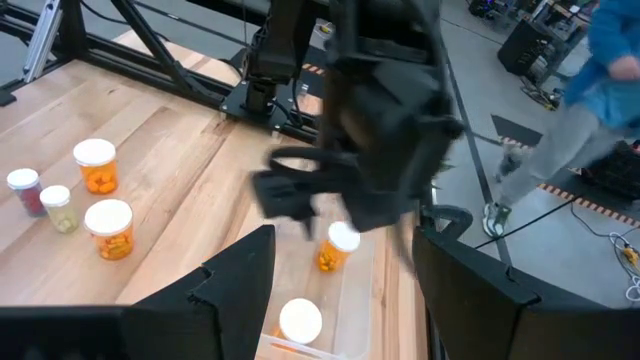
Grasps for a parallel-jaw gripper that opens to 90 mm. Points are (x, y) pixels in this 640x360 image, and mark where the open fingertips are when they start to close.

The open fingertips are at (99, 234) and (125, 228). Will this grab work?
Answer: No

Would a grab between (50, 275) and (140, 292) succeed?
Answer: No

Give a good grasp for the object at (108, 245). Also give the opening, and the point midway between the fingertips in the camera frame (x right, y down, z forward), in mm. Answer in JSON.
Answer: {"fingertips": [[78, 240], [143, 223]], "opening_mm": 67, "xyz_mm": [-241, 58, 379]}

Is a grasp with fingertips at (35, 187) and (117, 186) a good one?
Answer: No

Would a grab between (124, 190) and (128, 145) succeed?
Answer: No

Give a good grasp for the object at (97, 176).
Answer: [[69, 172], [125, 163]]

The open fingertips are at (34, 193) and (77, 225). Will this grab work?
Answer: No

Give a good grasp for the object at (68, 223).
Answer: [[36, 218], [85, 204]]

